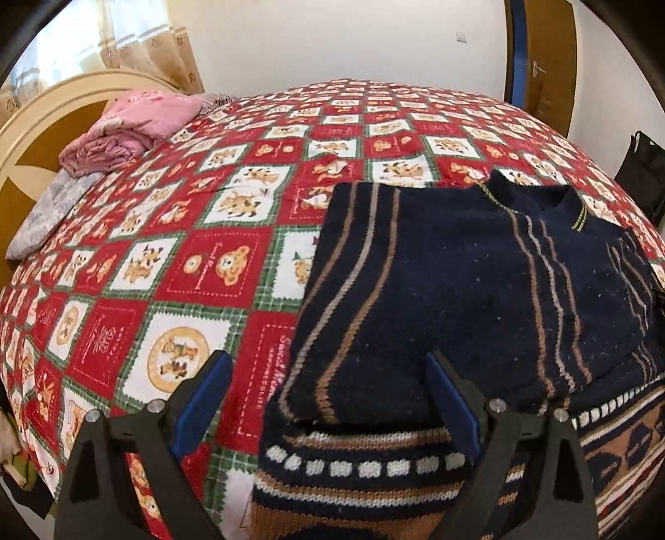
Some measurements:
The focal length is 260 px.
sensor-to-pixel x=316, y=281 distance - 160 millimeters.
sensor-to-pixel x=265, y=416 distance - 107 millimeters.
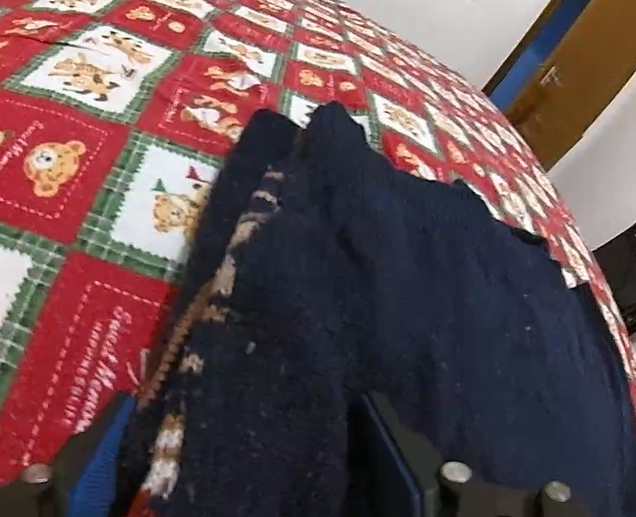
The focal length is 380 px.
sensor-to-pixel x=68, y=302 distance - 114 millimeters.
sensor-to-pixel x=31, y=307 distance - 104 millimeters.
